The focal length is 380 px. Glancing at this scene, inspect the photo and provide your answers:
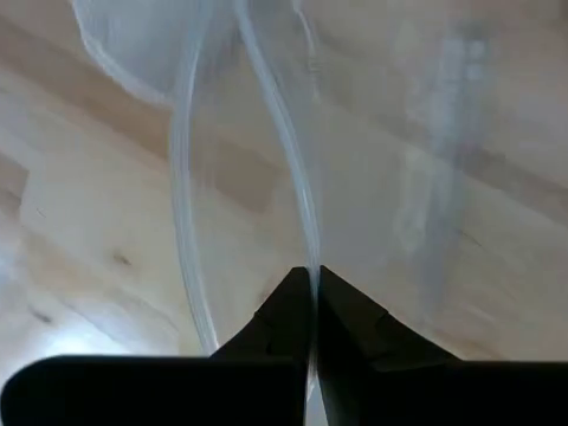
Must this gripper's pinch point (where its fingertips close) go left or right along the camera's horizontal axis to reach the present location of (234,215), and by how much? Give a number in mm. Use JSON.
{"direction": "left", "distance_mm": 37}

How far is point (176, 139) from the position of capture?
0.736 feet

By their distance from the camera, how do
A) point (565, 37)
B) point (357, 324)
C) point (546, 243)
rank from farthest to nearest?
point (546, 243) → point (565, 37) → point (357, 324)

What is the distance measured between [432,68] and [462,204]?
68 millimetres

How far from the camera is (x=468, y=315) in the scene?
0.684 ft

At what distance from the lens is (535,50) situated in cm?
16.8

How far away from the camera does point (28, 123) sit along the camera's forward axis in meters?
0.249

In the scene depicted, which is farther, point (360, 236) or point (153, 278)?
point (153, 278)

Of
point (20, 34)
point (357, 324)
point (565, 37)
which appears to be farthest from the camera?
point (20, 34)

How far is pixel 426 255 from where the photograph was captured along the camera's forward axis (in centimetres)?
20.5

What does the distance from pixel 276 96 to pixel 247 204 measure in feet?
0.205

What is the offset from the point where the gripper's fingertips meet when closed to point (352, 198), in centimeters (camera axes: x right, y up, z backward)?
(2.9, 2.8, -9.8)

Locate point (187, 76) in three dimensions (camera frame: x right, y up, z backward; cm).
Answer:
(-5.4, 7.6, -21.2)

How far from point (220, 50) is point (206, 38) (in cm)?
1.0

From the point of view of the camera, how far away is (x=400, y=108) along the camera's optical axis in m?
0.189

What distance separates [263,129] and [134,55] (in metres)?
0.086

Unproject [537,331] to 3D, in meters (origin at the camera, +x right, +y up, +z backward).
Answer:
(0.133, -0.062, -0.201)

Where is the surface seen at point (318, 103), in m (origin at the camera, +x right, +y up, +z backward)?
(0.018, 0.056, -0.198)

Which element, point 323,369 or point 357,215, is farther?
point 357,215

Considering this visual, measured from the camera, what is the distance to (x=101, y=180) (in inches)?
9.69

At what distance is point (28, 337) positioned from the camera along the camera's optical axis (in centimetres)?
30.8

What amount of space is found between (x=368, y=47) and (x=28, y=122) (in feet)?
0.721

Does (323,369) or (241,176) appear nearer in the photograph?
(323,369)

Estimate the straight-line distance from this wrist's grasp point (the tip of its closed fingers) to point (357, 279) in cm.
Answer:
11.6

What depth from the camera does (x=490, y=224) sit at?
0.193 meters

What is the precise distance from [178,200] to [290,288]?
0.164 metres

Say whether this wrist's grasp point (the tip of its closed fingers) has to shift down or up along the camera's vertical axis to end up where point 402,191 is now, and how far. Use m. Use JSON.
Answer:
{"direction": "up", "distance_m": 0.031}
